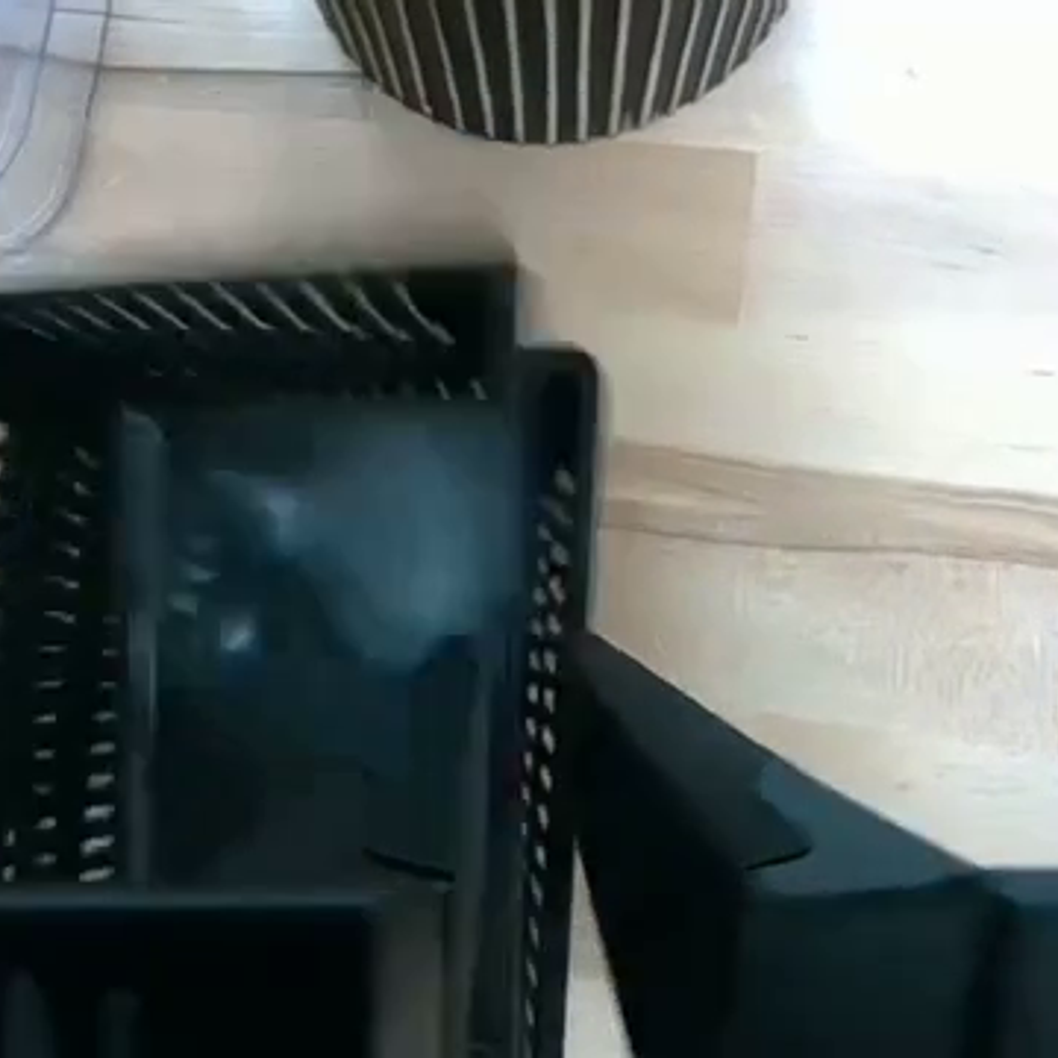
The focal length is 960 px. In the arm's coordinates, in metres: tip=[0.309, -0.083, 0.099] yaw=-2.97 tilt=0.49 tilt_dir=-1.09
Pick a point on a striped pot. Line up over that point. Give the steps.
Striped pot: pixel (551, 60)
Spot straight below the gripper: (577, 659)
Error right in the image: about -0.002 m
Error up in the image: about 0.125 m
Image right, in the arm's axes = (cos(yaw), sin(yaw)) = (cos(-2.97), sin(-2.97)) = (-0.985, -0.171)
Image up, in the arm's axes = (-sin(yaw), cos(yaw)) = (0.171, -0.985)
Move = error right * image right + error up * image up = -0.002 * (-0.985, -0.171) + 0.125 * (0.171, -0.985) = (0.023, -0.123) m
Goal = tip + move = (0.309, -0.083) + (0.023, -0.123) = (0.332, -0.206) m
Length of the move = sqrt(0.023^2 + (-0.123)^2) = 0.125 m
Lined up already (within 0.02 m)? 0.125 >= 0.02, so no
